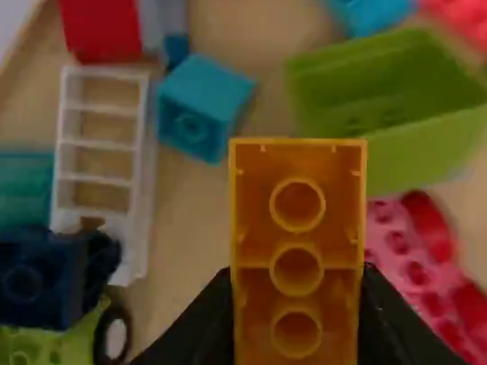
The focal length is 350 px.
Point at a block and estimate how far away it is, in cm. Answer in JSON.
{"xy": [299, 197], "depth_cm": 8.6}
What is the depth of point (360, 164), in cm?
8.3
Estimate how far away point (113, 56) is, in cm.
15.0
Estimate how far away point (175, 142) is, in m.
0.154
